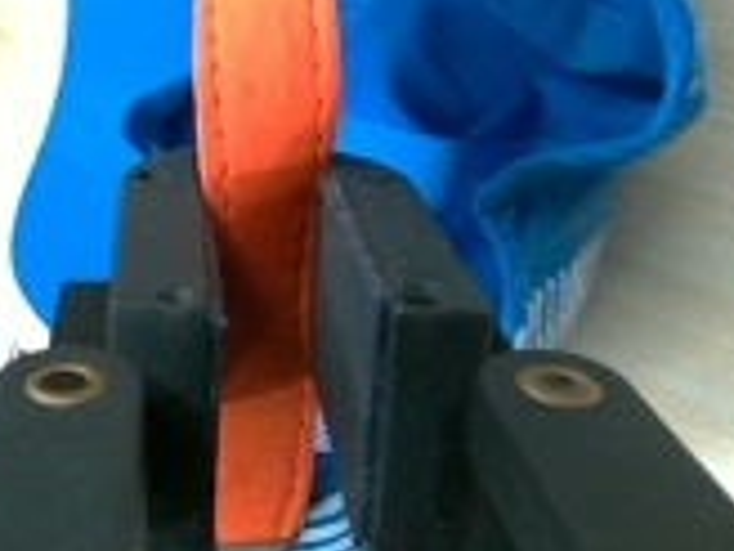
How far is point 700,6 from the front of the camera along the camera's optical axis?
7.63 inches

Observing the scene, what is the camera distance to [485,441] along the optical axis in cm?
7.3

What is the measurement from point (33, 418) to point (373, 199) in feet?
0.135

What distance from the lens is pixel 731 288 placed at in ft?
0.625

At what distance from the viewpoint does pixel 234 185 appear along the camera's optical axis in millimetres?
99

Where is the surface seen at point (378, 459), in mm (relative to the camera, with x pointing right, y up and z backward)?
(0, -14, -80)

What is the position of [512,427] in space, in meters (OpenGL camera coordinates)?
(0.009, -0.010, -0.070)

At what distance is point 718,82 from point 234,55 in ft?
0.406

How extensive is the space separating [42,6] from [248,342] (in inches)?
10.96

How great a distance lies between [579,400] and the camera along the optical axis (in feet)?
0.244

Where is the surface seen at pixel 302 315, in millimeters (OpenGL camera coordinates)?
(-7, -4, -109)

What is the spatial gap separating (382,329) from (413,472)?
0.012m

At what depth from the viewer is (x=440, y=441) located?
0.080 m

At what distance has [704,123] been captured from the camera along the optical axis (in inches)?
7.62

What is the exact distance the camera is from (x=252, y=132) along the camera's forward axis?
0.097 metres

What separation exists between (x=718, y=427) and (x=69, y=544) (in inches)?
6.21

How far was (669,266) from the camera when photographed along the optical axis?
198 mm

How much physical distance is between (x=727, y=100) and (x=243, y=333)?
0.120 metres
